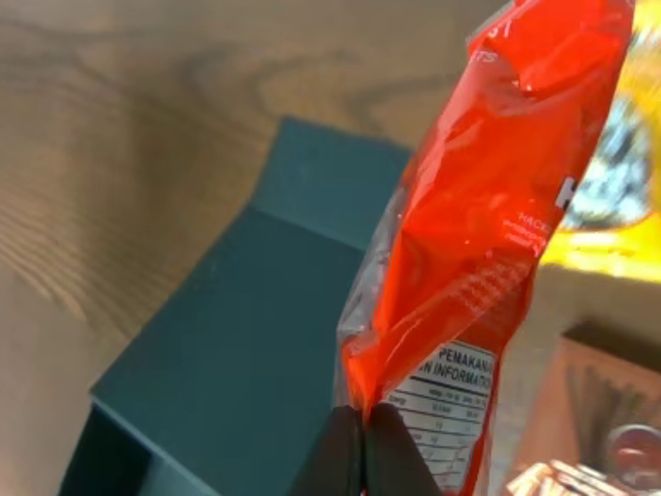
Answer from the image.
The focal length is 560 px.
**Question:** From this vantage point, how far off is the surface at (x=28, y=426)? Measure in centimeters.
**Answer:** 54.6 cm from the camera.

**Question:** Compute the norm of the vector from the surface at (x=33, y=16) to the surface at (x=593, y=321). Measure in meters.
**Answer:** About 0.722 m apart.

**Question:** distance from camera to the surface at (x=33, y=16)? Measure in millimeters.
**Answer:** That's 696 mm.

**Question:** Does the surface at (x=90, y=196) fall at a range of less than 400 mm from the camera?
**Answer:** No.

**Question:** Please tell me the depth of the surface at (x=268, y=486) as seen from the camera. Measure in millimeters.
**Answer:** 317 mm, roughly.

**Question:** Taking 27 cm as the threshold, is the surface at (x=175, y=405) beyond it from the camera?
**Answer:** Yes.

